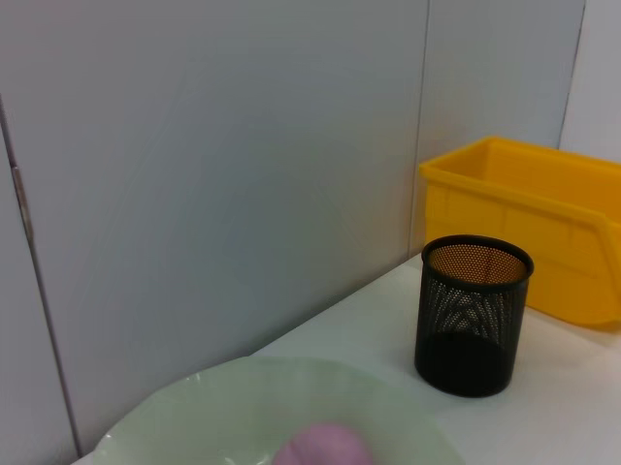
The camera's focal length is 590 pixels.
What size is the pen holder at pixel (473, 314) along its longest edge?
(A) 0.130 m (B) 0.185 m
(A) 0.130 m
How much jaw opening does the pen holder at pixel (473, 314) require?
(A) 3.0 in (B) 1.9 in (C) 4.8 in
(A) 3.0 in
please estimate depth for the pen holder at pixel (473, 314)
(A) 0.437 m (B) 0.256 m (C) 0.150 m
(A) 0.437 m
